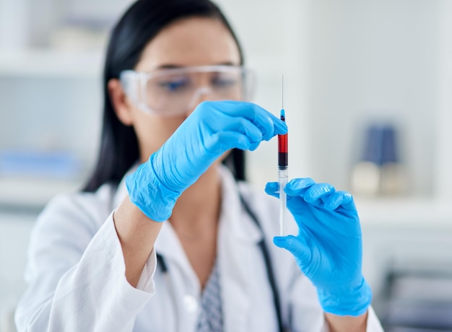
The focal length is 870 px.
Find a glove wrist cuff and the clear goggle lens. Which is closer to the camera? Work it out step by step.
Glove wrist cuff: at (150, 193), depth ≈ 90.2 cm
Clear goggle lens: at (186, 87), depth ≈ 111.0 cm
Compare the depths: 90.2 < 111.0
Closer: glove wrist cuff
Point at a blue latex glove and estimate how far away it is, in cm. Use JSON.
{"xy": [198, 151], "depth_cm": 87.0}
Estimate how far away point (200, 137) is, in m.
0.873
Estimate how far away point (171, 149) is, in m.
0.898
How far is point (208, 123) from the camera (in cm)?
87.5
